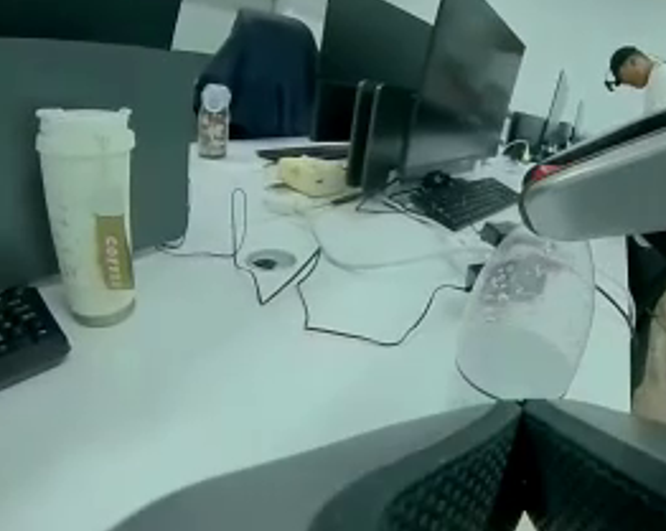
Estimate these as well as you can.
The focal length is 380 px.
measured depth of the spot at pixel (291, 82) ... 4.6 ft
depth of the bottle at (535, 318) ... 0.5 ft
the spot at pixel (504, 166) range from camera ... 4.7 ft
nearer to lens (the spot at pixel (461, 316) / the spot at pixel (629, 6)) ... the spot at pixel (461, 316)
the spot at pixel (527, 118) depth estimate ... 5.1 ft
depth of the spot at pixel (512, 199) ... 3.1 ft
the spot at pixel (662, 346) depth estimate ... 4.9 ft
